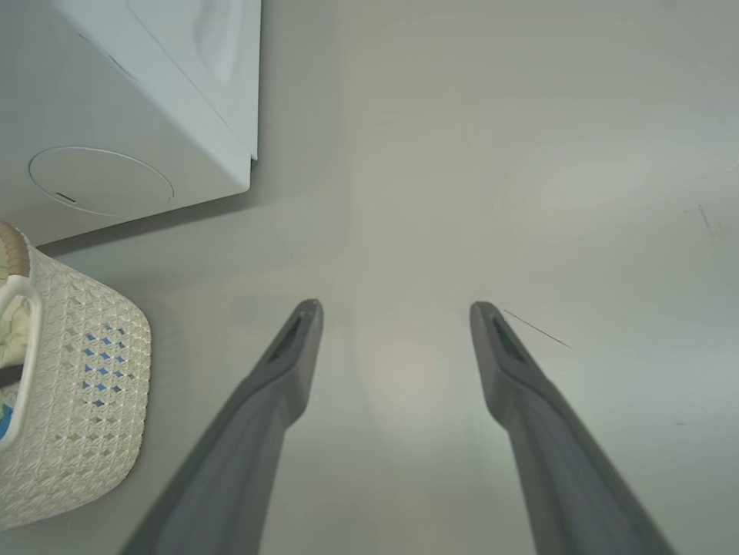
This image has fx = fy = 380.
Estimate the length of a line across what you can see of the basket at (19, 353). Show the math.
True span ≈ 20.3 cm
Endpoints: (19, 232), (19, 525)
Apparent span = 525 - 232 = 293 px
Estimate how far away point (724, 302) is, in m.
0.279
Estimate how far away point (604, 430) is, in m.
0.269
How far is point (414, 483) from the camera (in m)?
0.285
